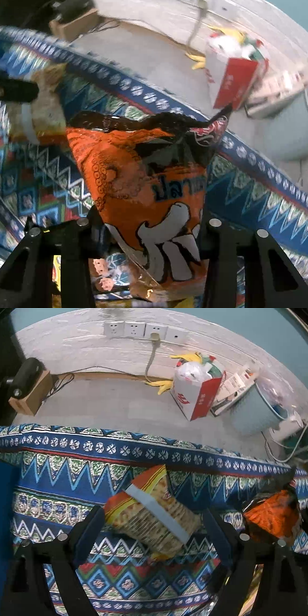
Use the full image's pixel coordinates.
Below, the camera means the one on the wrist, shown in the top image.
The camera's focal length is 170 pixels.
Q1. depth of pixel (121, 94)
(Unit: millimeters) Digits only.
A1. 151

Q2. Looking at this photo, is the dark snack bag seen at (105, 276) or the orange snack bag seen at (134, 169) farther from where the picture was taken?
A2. dark snack bag

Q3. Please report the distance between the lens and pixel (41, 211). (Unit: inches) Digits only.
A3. 5.5

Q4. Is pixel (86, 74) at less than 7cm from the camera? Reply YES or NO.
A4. NO

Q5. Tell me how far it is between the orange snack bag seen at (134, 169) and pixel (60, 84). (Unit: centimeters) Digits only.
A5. 15.9

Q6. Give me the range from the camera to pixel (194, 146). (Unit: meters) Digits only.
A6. 0.081

